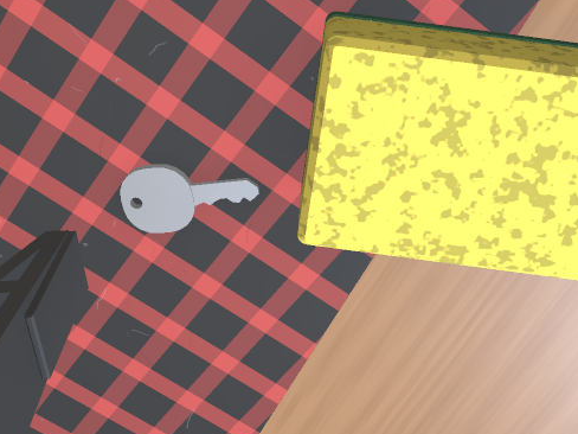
Question: What's the left/right, up/down, in/out move that gets the jaws onto the point at (543, 24)?
Answer: right 6 centimeters; up 2 centimeters; forward 8 centimeters

Question: What's the left/right, up/down, in/out move that gets the jaws onto the point at (137, 270)?
Answer: left 6 centimeters; down 7 centimeters; forward 8 centimeters

Question: Which one's closer to my fingers, the key or the sponge located at (486, 147)?
Answer: the sponge

